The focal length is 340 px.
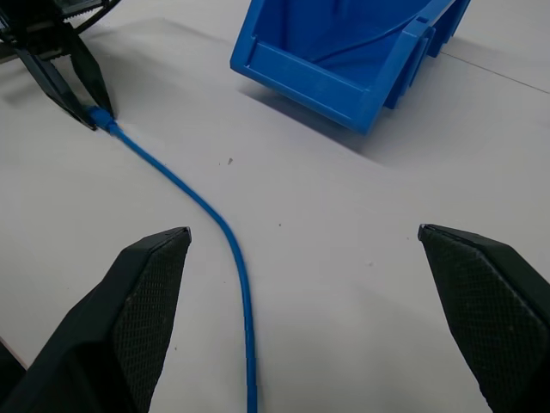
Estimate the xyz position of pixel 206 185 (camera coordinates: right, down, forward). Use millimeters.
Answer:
(-44, -15, 234)

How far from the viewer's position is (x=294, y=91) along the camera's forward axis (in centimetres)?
24.1

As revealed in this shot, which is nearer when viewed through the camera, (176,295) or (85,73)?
(176,295)

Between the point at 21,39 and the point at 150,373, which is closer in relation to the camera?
the point at 150,373

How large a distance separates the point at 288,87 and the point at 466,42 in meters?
0.244

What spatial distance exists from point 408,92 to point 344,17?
10.5 centimetres

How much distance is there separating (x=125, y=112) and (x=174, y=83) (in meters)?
0.049

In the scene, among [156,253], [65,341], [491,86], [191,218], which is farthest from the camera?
[491,86]

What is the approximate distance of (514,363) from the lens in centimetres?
6.4

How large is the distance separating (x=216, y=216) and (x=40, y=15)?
7.78 inches

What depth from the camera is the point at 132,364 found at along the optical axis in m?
0.063

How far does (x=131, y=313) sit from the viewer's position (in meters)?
0.063

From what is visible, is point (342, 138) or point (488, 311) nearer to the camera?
point (488, 311)

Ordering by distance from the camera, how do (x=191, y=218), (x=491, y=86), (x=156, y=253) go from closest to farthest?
(x=156, y=253)
(x=191, y=218)
(x=491, y=86)

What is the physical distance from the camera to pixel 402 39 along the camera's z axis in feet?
0.705

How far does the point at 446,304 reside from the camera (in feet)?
0.292

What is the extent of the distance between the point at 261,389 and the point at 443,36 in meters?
0.329

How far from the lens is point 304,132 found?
26.9 cm

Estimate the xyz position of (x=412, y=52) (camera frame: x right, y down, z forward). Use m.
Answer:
(0.091, -0.099, 0.217)

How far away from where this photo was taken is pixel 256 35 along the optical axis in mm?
243

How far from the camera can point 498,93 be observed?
312 mm

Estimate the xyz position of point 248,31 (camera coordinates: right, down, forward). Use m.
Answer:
(-0.016, -0.126, 0.243)

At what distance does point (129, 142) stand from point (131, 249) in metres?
0.195
